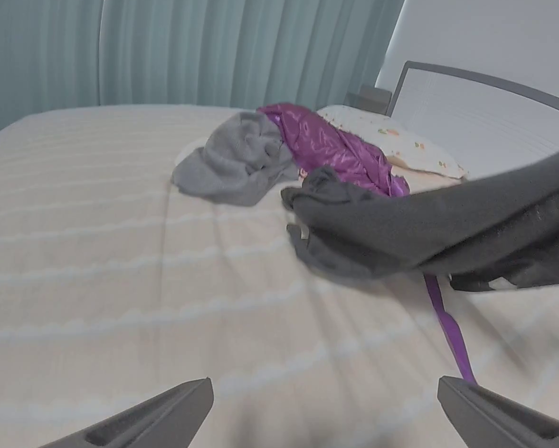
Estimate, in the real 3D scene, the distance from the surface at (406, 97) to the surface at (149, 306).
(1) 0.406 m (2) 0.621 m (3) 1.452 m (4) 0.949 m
(3) 1.452 m
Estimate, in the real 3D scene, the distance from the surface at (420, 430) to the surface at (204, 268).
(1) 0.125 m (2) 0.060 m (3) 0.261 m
(3) 0.261 m
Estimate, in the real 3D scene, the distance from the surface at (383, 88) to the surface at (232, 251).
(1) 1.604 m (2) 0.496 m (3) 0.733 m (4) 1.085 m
(1) 1.604 m
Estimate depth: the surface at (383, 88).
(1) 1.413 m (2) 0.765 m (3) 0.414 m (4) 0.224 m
(1) 1.413 m
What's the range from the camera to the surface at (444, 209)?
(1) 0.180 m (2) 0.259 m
(1) 0.180 m
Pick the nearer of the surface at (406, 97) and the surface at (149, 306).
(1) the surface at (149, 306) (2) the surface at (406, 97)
(1) the surface at (149, 306)
